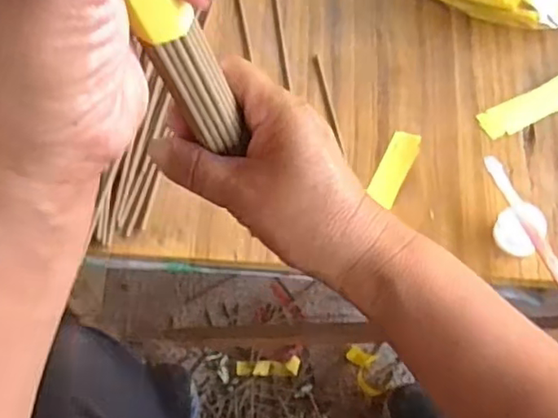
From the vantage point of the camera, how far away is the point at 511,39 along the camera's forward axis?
22.56 inches

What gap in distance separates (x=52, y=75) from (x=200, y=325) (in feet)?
2.424

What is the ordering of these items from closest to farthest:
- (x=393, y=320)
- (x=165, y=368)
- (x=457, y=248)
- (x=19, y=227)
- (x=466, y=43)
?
(x=19, y=227) < (x=393, y=320) < (x=457, y=248) < (x=466, y=43) < (x=165, y=368)

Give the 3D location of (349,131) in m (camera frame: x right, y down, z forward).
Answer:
(0.063, -0.065, 0.523)

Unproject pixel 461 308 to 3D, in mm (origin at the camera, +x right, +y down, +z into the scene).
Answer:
(78, 43, 247)

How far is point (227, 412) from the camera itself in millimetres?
820

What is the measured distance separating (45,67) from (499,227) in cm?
37.2

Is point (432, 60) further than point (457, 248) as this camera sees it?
Yes

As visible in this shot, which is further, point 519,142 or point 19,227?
point 519,142

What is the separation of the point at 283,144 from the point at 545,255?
0.873ft

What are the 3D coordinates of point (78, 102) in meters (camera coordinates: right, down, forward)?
(-0.056, -0.030, 0.187)

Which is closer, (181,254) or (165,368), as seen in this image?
(181,254)

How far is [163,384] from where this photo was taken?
0.786 m

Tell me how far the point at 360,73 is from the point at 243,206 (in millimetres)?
323

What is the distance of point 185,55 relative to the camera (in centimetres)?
23.6

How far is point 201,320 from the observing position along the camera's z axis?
35.06 inches

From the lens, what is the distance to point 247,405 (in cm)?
82.3

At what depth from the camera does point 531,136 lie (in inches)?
20.36

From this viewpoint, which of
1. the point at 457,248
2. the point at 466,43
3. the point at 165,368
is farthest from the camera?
the point at 165,368

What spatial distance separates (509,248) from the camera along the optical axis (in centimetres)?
46.0

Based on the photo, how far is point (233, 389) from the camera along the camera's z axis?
835 mm

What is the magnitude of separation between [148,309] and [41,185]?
72.4 centimetres

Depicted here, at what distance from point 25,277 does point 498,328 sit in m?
0.182
